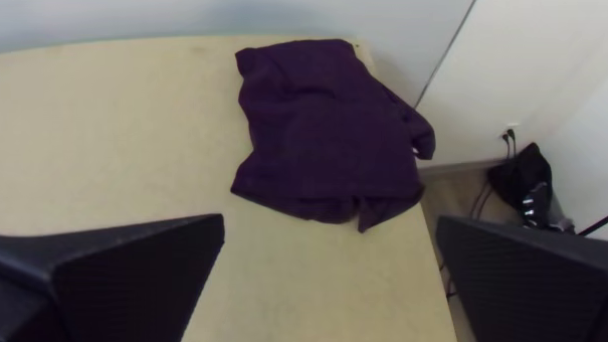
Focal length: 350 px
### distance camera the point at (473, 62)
84.7cm

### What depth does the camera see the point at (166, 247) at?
7.7cm

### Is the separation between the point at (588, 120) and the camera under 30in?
no

